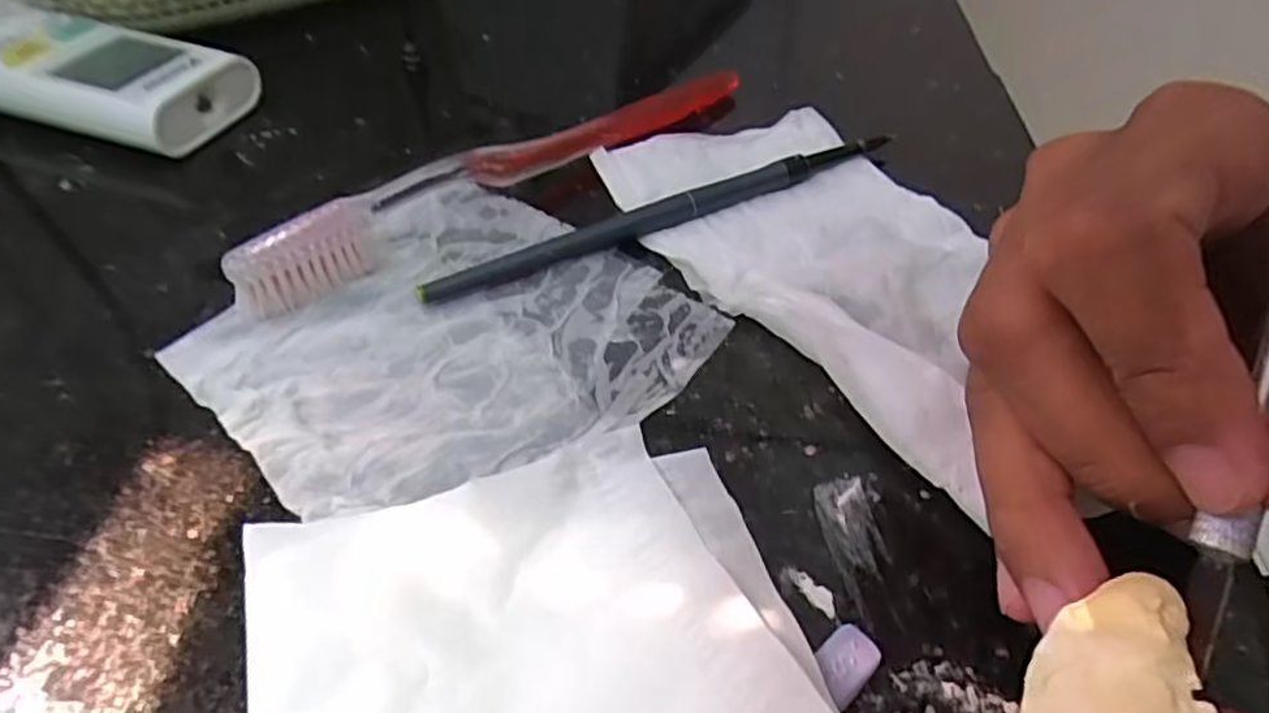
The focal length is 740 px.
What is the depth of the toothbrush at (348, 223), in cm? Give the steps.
Edges: (240, 307), (728, 70)
Real size parallel to the image plane ~ 16.9 cm
Size in pixels = sqrt((728 - 240)**2 + (307 - 70)**2) = 543 px
Distance from the camera = focal length * real size / size in pixels = 740 * 16.9 / 543 = 23.0 cm
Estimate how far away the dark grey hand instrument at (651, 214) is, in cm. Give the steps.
Edges: (417, 297), (888, 140)
Real size parallel to the image plane ~ 15.2 cm
Size in pixels = sqrt((888 - 417)**2 + (297 - 140)**2) = 496 px
Distance from the camera = focal length * real size / size in pixels = 740 * 15.2 / 496 = 22.7 cm
